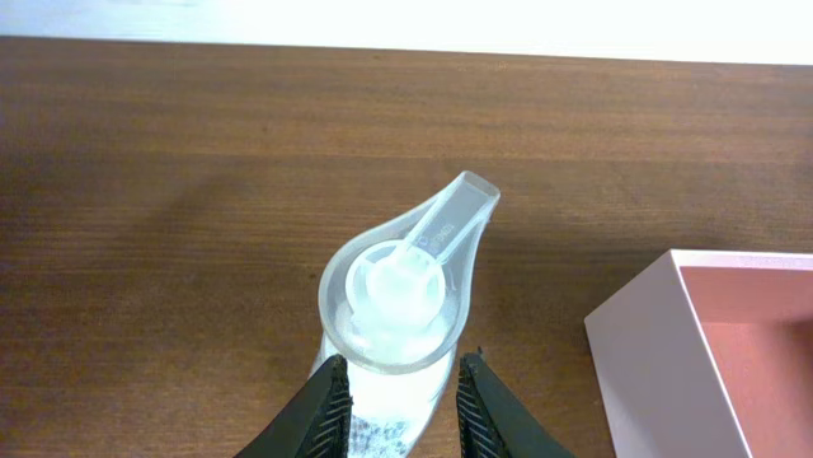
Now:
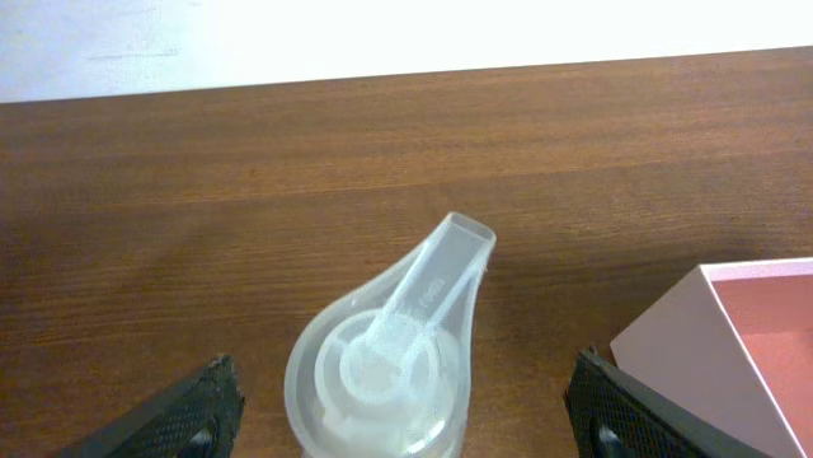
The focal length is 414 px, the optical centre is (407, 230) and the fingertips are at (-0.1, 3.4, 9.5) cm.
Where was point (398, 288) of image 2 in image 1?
[417, 225]
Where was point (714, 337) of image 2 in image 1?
[674, 315]
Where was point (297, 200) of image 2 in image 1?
[306, 161]
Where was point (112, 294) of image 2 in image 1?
[124, 232]
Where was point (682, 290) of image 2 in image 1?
[652, 272]
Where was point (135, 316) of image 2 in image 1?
[146, 254]
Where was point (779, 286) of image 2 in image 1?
[738, 277]
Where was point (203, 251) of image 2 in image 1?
[214, 200]
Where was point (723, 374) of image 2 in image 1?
[678, 345]
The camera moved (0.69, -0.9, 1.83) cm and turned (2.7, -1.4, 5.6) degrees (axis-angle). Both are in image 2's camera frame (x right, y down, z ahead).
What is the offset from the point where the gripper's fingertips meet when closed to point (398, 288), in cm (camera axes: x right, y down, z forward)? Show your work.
Match in image 1: (417, 225)
Lens distortion: small
With the camera's turn undone = (417, 225) rotated by (-2.7, 1.4, -5.6) degrees = (428, 243)
Disparity in y = 243 - 288 = -45 px
Pixels from centre = 243 - 230 = 13 px
Depth = (focal length * move down - pixels from centre * move ahead) / disparity = (414 * (-0.9) - 13 * 1.83) / (-45) = (-372.6 - 23.79) / (-45) = -396.39 / (-45) = 8.8 cm
Right of the camera = (x - centre x) * depth / focal length = (398 - 407) * 8.8 / 414 = -0.2 cm
Down from the camera = (y - centre y) * depth / focal length = (288 - 230) * 8.8 / 414 = 1.2 cm
From the fingertips = (right, down, depth) - fingertips = (-0.2, 1.2, 8.8) - (-0.1, 3.4, 9.5) = (-0.1, -2.2, -0.7) cm
Between the fingers? no
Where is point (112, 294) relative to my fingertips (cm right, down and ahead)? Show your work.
Match in image 1: (124, 232)
Lens distortion: small
With the camera's turn undone = (124, 232) rotated by (-2.7, 1.4, -5.6) degrees = (140, 278)
Disparity in x = 140 - 112 = 28 px
Pixels from centre = 140 - 407 = -267 px
Depth = (focal length * move right - pixels from centre * move ahead) / disparity = (414 * 0.69 - (-267) * 1.83) / 28 = (285.66 - (-488.61)) / 28 = 774.27 / 28 = 27.7 cm
Right of the camera ≈ -20.0 cm
Down from the camera ≈ 4.4 cm
From the fingertips = (right, down, depth) - fingertips = (-20.0, 4.4, 27.7) - (-0.1, 3.4, 9.5) = (-19.9, 1.0, 18.2) cm
Between the fingers? no
